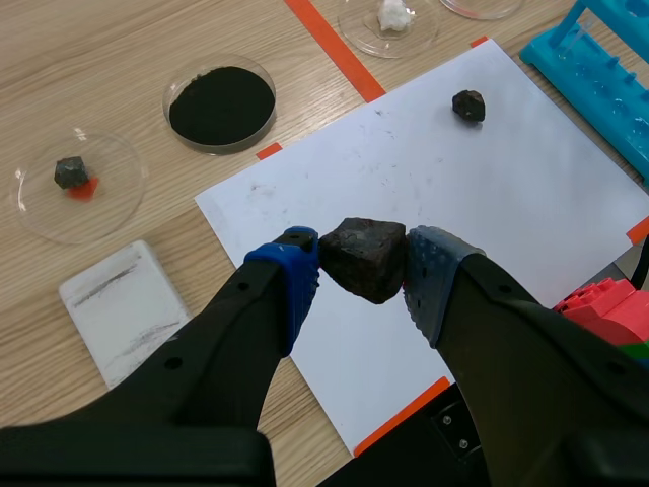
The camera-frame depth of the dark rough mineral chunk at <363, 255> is 13.3 centimeters.
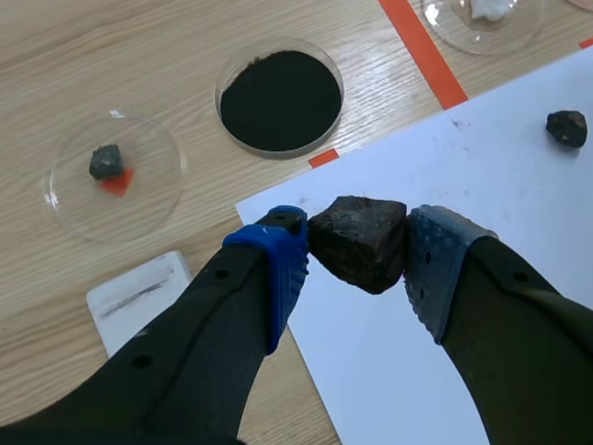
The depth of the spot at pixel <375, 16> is 33.9 centimeters.
